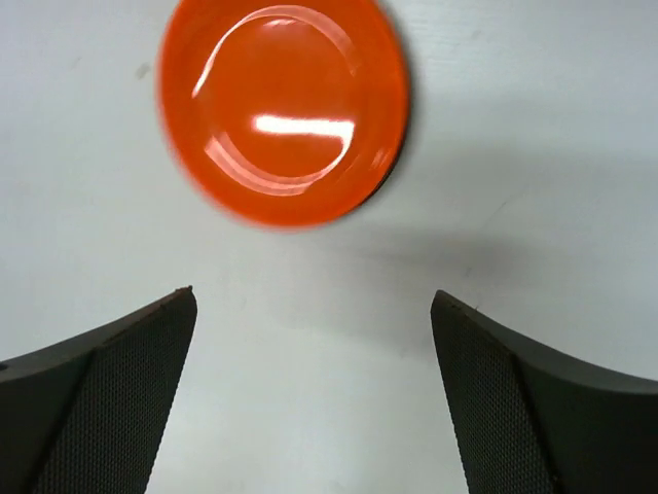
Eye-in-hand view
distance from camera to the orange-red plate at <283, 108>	25.0 centimetres.
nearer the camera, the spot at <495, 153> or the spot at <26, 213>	The spot at <495, 153>.
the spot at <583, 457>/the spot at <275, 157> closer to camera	The spot at <583, 457>.
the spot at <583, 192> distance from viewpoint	22.8 centimetres.
